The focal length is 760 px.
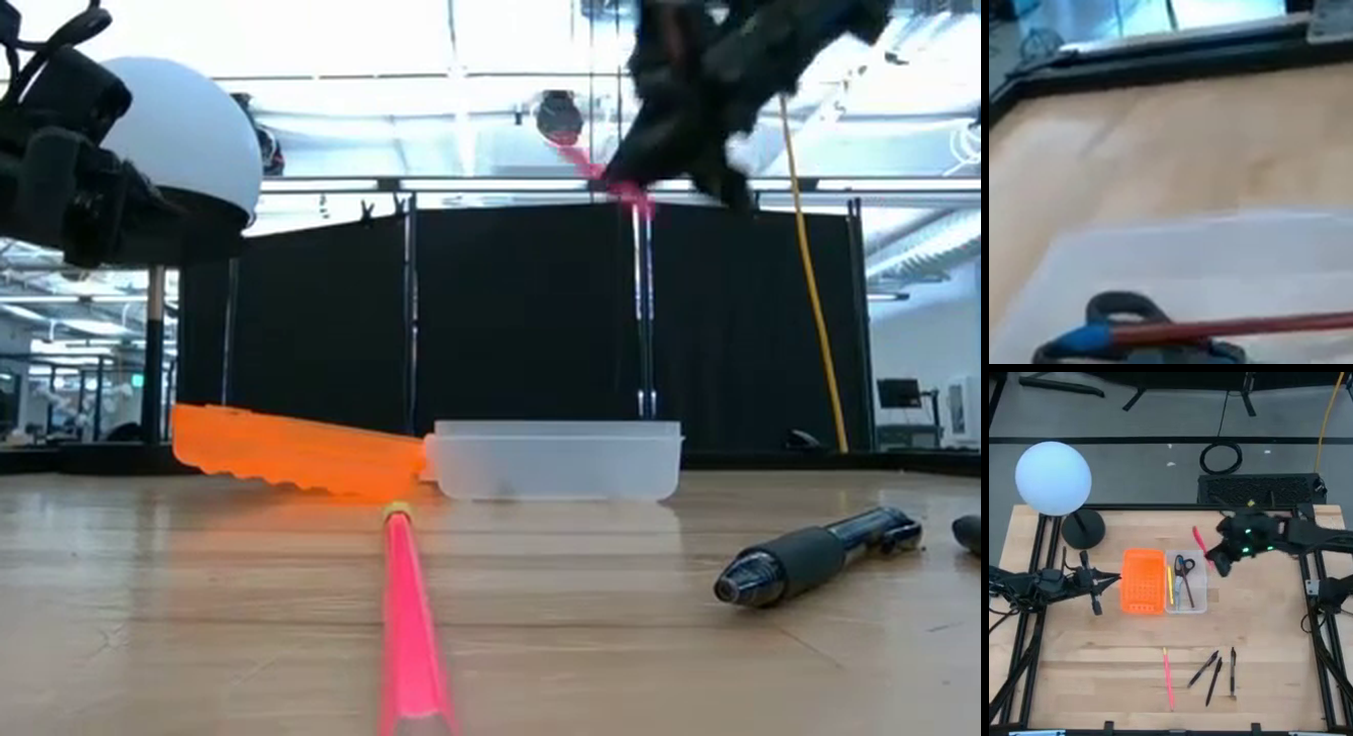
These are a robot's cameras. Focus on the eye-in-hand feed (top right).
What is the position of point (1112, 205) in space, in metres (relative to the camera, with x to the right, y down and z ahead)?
(-0.040, 0.016, 0.510)

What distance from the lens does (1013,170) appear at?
23.60 inches

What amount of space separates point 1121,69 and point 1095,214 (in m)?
0.257

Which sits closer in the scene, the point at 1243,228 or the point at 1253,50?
the point at 1243,228

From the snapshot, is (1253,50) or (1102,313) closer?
(1102,313)

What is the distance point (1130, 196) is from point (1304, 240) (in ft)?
0.536

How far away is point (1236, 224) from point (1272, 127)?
205 millimetres

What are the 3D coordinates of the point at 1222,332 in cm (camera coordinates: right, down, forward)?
(2.3, 6.8, 34.4)

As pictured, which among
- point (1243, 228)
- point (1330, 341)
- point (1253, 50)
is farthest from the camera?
point (1253, 50)

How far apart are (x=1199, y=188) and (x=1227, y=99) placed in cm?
16.6

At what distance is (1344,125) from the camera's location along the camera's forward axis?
0.565m

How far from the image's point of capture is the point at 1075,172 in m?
0.571

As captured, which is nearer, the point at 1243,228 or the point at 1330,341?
the point at 1330,341

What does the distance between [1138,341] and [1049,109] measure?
41.4 centimetres

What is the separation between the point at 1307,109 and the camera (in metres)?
0.607

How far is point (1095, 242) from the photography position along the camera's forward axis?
0.405 m

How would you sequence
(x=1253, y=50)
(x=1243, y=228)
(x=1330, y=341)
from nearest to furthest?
(x=1330, y=341), (x=1243, y=228), (x=1253, y=50)

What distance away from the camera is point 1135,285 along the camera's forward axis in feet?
1.297

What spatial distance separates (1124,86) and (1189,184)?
23.9cm

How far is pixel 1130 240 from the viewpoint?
40.3cm

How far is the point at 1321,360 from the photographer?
331 mm

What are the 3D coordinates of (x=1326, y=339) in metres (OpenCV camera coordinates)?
(0.068, 0.071, 0.344)

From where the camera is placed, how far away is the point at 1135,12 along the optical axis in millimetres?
3301
